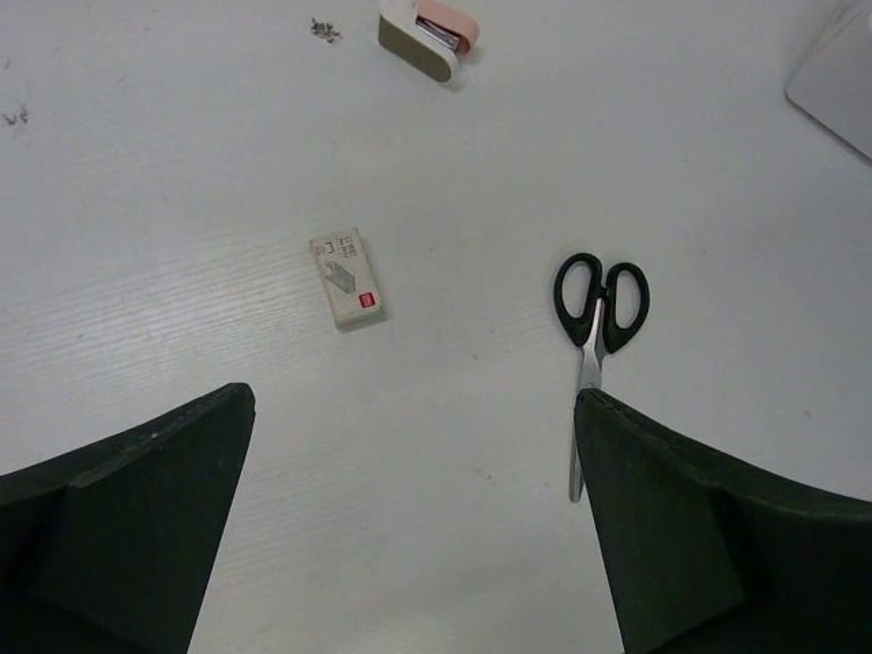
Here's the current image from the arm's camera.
<question>Which of the black-handled scissors near <594, 330> or the eraser near <341, 258> could be slid right, as the camera sees it, without getting any closer to the other?</question>
<answer>The black-handled scissors</answer>
<question>If the picture were reflected across its vertical centre line, is the black-handled scissors near <594, 330> then to the left or right of the eraser near <341, 258>?</question>
<answer>Left</answer>
